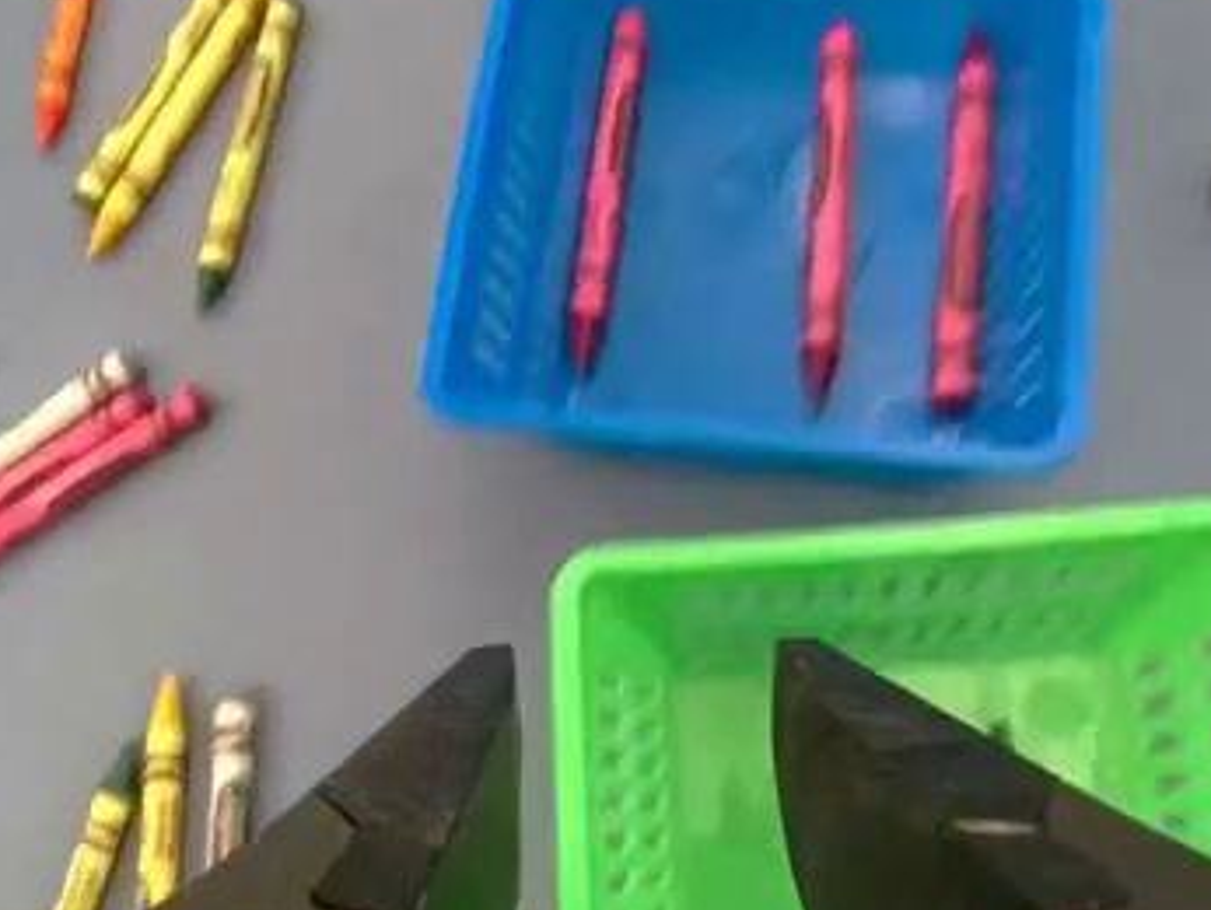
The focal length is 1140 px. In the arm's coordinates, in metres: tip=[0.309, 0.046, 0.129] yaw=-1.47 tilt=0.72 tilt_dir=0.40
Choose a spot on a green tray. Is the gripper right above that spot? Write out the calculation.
Green tray: at (1093, 670)
Going straight down, the gripper lands at: (749, 810)
Gap right in the picture ≈ 0.067 m
Gap up in the picture ≈ 0.024 m
Picture right, in the arm's axes = (cos(yaw), sin(yaw)) = (cos(-1.47), sin(-1.47)) = (0.101, -0.995)
Picture up, in the arm's axes = (-sin(yaw), cos(yaw)) = (0.995, 0.101)
Move = gap right × picture right + gap up × picture up = 0.067 × (0.101, -0.995) + 0.024 × (0.995, 0.101) = (0.031, -0.064) m
New position = tip + move = (0.309, 0.046) + (0.031, -0.064) = (0.340, -0.018) m
Length of the move = √(0.031² + (-0.064)²) = 0.071 m
Lined up (within 0.02 m)? 0.071 ≥ 0.02, so no
